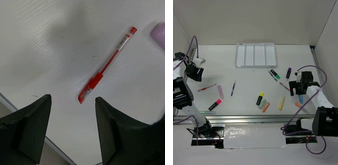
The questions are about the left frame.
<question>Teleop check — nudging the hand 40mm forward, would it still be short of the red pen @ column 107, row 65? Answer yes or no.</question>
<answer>yes</answer>
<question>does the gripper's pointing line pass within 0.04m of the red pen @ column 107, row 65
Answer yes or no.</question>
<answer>no</answer>
